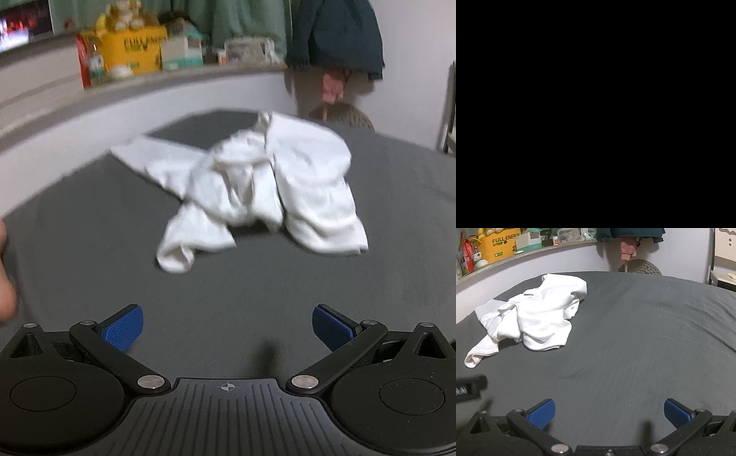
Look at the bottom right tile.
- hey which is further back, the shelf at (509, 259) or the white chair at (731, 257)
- The white chair
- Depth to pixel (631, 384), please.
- 8.0 in
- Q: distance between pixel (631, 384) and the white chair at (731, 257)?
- 62.9 in
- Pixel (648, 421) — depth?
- 6.2 in
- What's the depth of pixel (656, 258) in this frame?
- 55.4 in
